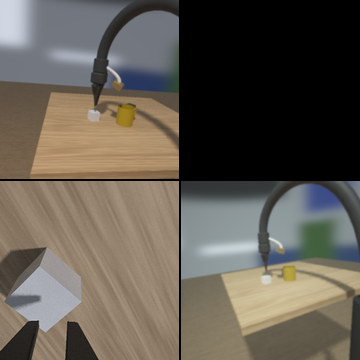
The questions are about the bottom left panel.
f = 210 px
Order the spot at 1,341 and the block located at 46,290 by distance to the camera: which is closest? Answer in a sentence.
In the depth comparison of the spot at 1,341 and the block located at 46,290, the closer one is the block located at 46,290.
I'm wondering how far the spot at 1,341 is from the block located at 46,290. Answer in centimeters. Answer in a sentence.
The vector from the block located at 46,290 to the spot at 1,341 has a length of 10.6 centimeters.
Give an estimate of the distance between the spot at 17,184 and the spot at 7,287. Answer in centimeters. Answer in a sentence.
The spot at 17,184 and the spot at 7,287 are 8.6 centimeters apart.
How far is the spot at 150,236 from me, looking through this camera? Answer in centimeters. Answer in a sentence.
The spot at 150,236 appears at a camera distance of 16.9 centimeters.
